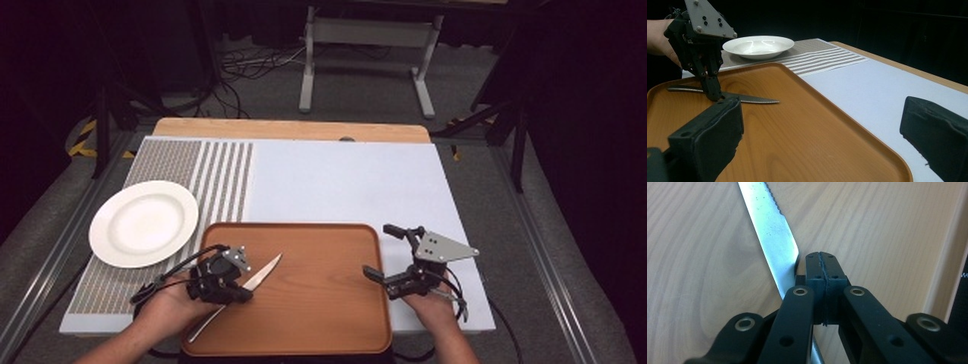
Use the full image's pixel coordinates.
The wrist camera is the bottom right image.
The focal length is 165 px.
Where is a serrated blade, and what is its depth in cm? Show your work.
Position in the image: (772, 230)
Endpoints: (759, 241), (789, 230)
Apparent span = √((789 − 759)² + (241 − 230)²) = 32 px
Physical span ≈ 2.1 cm
Distance = focal length × physical span ÷ apparent span = 165 × 2.1 ÷ 32 = 10.8 cm
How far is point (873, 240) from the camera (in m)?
0.123
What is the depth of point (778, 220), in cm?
10.8
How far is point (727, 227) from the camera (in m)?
0.102
